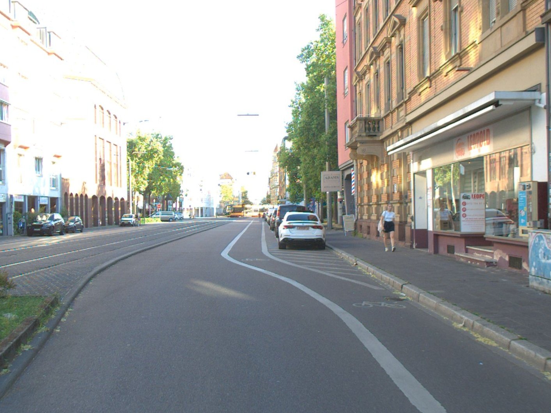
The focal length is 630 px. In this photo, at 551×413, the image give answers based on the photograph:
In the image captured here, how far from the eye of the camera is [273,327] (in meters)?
8.55

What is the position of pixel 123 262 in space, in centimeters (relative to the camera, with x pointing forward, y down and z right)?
(1903, 164, -465)

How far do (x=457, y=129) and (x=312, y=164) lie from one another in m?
35.1

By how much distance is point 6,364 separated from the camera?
19.0 ft

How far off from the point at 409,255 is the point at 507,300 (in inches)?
390

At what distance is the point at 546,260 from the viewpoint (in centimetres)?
1110

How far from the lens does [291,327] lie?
28.2 feet

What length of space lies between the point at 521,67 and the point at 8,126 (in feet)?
137

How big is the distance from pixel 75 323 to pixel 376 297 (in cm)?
589

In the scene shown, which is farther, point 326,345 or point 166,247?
point 166,247

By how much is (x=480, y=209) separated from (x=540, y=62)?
5.60 m

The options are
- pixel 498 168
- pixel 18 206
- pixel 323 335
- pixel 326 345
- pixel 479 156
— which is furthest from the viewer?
pixel 18 206

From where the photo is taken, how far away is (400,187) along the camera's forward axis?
982 inches

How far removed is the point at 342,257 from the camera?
21401 mm

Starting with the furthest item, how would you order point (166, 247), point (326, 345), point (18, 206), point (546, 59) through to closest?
point (18, 206) > point (166, 247) > point (546, 59) > point (326, 345)

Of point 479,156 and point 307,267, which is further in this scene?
point 307,267

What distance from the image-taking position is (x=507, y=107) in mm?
12955

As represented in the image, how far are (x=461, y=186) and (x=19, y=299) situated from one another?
47.7 ft

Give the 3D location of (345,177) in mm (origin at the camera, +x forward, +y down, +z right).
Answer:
(40351, -1738, 4433)

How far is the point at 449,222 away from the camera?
22205mm

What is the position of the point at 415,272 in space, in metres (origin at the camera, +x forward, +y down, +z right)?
(15.27, 1.50, 3.37)

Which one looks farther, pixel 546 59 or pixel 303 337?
pixel 546 59

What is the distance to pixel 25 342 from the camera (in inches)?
264
